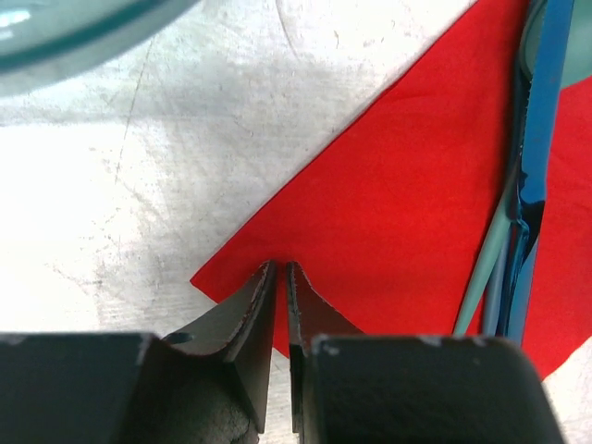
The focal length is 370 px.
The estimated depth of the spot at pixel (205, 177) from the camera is 13 centimetres.
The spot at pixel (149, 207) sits 13 centimetres from the camera.
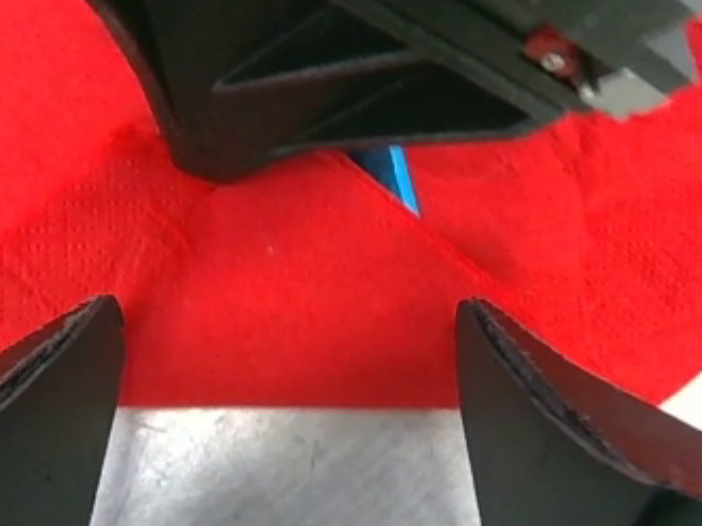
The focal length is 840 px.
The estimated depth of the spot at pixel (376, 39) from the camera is 11 centimetres.
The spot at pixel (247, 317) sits 17 centimetres from the camera.
